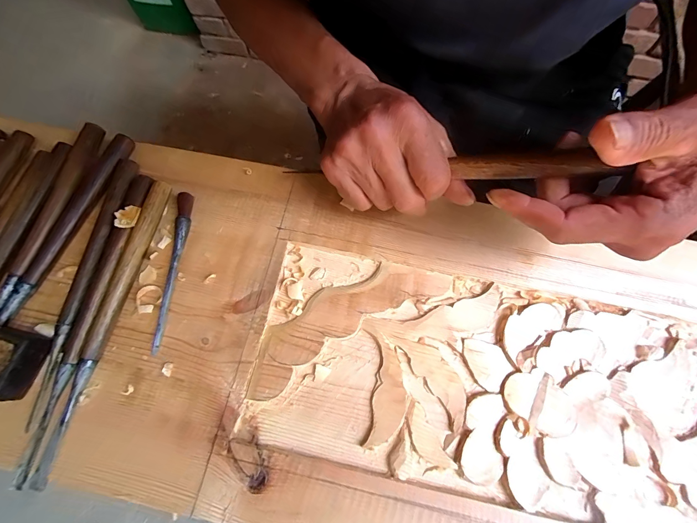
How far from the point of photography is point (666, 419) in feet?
0.845

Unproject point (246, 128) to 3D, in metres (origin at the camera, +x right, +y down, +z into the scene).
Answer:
(-0.355, -0.466, 1.139)

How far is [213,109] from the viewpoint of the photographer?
1126 mm

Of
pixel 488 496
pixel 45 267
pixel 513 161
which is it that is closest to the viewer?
pixel 513 161

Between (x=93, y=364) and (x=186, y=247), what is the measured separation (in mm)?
117

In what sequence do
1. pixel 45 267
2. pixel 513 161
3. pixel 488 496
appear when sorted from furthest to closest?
pixel 45 267 → pixel 488 496 → pixel 513 161

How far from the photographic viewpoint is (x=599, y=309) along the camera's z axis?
0.933 feet

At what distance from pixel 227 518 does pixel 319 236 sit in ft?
0.741

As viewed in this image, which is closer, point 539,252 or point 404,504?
point 404,504

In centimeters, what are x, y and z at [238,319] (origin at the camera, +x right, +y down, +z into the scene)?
(-9.4, 5.0, 28.0)

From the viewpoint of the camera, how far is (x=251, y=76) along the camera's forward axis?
1213 mm

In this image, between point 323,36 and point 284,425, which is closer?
point 284,425

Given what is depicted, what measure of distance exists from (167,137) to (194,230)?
0.966m

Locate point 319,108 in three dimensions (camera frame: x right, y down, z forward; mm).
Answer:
(-25, -136, 289)

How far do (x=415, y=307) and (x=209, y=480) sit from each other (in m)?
0.208

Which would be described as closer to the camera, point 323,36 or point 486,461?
point 486,461

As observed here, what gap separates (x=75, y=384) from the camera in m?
0.256

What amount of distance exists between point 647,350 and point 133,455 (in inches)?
16.48

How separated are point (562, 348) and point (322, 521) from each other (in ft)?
0.755

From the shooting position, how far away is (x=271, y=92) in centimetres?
120.4

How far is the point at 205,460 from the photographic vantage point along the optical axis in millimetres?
243

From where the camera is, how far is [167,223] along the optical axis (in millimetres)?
308

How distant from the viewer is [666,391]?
265 mm
